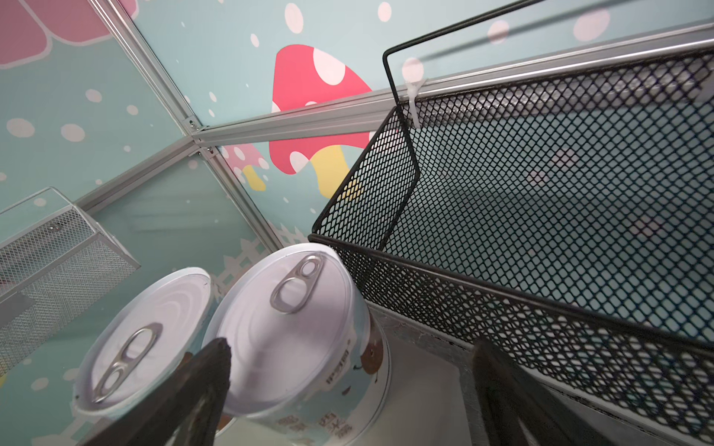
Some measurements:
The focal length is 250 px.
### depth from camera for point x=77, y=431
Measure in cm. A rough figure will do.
Roughly 49 cm from the viewpoint.

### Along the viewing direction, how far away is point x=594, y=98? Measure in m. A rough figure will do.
Approximately 0.16 m.

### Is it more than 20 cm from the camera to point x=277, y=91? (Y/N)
Y

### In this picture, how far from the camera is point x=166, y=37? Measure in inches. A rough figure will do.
The camera is 18 in from point x=166, y=37.

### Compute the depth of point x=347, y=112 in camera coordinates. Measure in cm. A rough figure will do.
28 cm from the camera.

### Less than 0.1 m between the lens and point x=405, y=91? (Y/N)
N

